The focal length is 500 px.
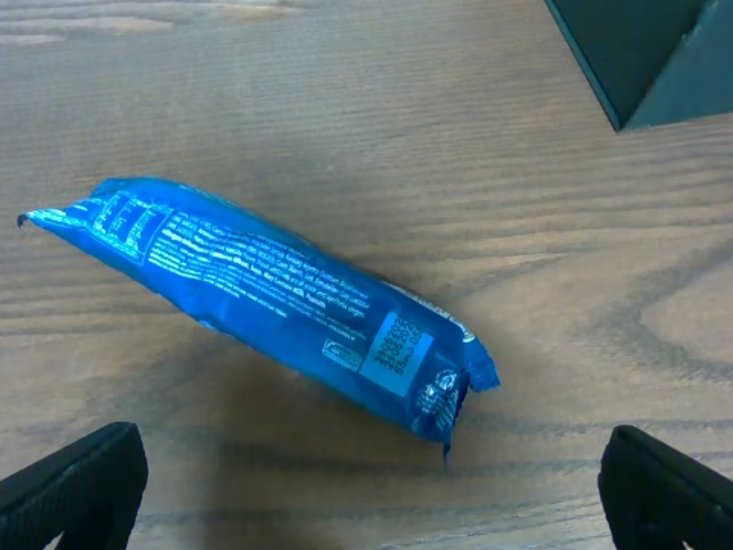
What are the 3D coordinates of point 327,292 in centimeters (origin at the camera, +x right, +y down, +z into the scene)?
(-1.3, 0.6, 16.9)

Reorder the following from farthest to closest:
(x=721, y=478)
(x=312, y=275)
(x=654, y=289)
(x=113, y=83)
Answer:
(x=113, y=83) → (x=654, y=289) → (x=312, y=275) → (x=721, y=478)

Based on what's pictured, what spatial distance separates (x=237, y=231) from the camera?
7.11 inches

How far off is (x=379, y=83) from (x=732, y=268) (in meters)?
0.190

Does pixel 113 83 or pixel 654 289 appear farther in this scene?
pixel 113 83

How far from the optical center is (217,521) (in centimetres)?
17.8

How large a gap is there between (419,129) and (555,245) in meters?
0.088

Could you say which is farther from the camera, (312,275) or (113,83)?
(113,83)

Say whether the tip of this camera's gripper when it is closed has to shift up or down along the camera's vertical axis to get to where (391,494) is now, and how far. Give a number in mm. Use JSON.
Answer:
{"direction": "down", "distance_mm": 46}

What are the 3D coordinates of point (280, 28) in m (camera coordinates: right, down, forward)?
(-0.049, -0.140, 0.281)

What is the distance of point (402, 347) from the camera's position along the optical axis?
161mm

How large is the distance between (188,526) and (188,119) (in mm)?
188

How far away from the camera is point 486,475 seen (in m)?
0.184

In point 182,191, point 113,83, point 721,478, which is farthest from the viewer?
point 113,83

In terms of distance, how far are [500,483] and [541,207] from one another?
4.88 inches

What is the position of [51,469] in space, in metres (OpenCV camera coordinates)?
(-0.047, 0.029, 0.074)

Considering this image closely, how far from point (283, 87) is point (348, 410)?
0.170m

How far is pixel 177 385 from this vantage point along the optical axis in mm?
198

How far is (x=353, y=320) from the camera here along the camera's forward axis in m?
0.166

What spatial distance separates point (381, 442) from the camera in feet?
0.619

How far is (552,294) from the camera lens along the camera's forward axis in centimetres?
21.4

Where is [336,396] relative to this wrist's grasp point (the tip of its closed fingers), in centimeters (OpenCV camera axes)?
(-1.1, 1.4, 10.1)

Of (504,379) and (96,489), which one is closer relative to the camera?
(96,489)

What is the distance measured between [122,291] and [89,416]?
5.3 cm

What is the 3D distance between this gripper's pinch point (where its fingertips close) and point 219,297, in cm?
10.2

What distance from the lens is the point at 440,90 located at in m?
0.261

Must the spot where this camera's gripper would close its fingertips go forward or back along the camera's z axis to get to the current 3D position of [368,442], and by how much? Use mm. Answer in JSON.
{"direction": "forward", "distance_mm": 94}
